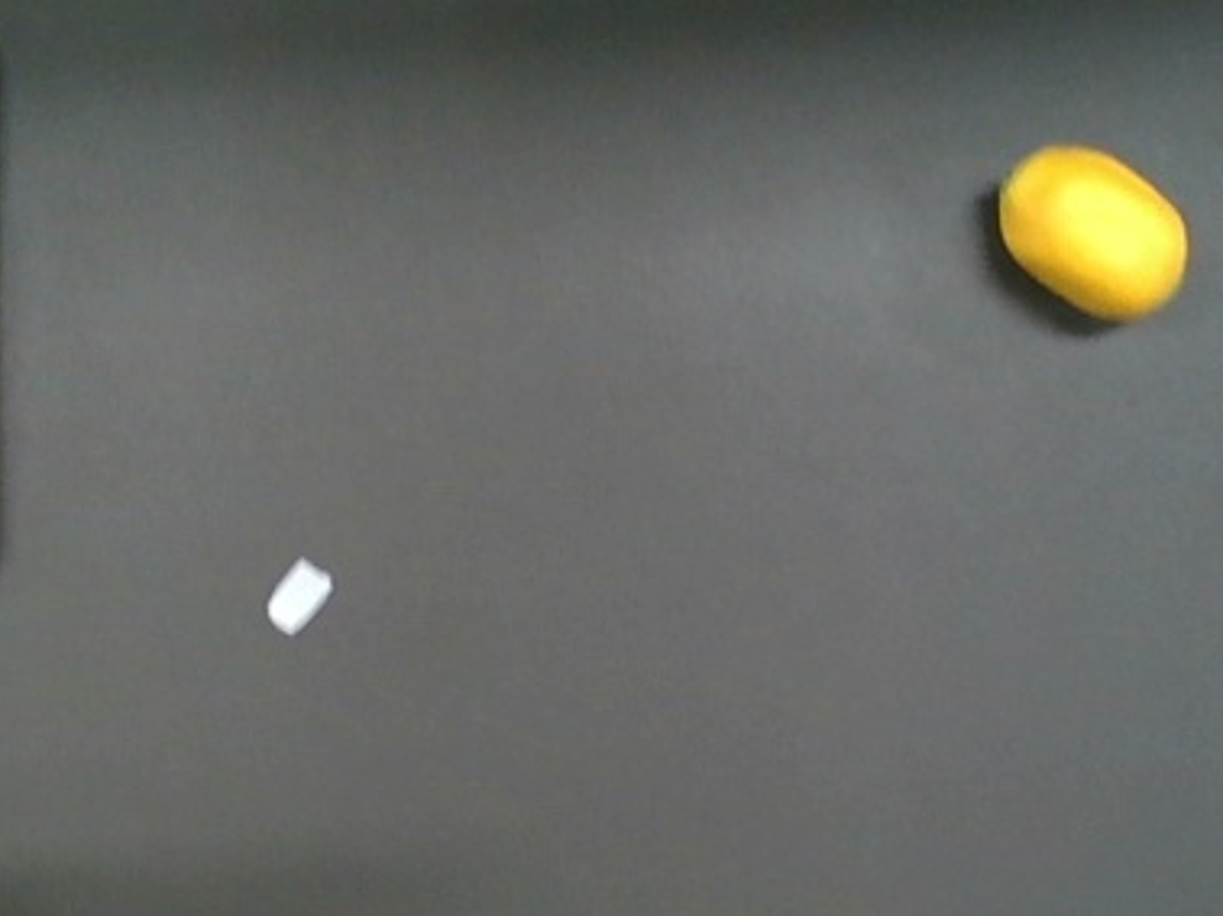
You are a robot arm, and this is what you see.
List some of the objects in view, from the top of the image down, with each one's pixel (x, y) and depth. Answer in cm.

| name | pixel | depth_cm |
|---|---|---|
| yellow lemon | [1098, 234] | 49.7 |
| small white block | [305, 587] | 56.2 |

